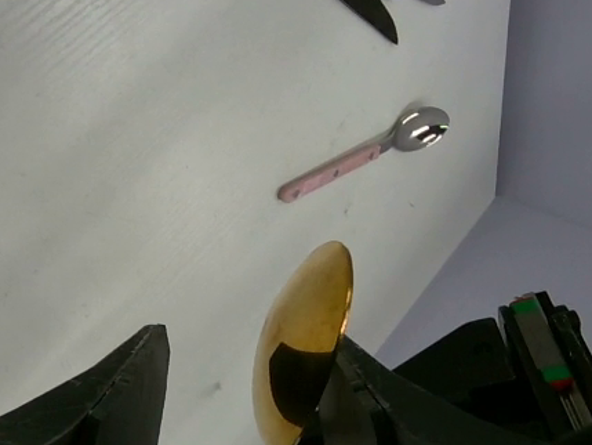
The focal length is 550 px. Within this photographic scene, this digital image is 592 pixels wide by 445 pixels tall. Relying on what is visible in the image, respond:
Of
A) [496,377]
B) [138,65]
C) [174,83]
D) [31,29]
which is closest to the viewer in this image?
[496,377]

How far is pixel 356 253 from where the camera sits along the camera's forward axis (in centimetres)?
54.4

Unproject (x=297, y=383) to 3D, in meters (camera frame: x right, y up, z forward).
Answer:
(0.000, -0.036, 0.119)

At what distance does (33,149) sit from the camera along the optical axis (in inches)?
9.42

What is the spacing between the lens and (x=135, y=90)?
27.1cm

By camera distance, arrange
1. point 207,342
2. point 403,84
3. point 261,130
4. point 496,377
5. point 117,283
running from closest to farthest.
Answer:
point 496,377 < point 117,283 < point 261,130 < point 207,342 < point 403,84

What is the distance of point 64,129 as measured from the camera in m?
0.25

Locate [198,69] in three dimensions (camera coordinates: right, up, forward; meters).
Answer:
(-0.054, 0.083, 0.299)

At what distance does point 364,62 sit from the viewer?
42.4 cm

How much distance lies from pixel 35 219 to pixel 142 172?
0.212 ft

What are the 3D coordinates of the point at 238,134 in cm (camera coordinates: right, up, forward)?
(-3.7, 5.4, 34.3)

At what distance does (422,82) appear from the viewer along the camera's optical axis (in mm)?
509

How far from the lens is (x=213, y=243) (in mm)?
366

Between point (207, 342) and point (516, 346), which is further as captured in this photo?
point (207, 342)

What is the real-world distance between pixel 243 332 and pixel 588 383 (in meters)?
0.31

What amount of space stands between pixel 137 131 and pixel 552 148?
0.62m

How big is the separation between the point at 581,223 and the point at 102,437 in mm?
840

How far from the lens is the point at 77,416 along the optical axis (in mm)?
78

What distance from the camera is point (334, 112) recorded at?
0.42m

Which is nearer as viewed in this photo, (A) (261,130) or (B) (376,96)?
(A) (261,130)

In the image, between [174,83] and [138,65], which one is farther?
[174,83]

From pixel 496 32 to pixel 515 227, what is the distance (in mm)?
327

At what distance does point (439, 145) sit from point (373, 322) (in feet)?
0.71
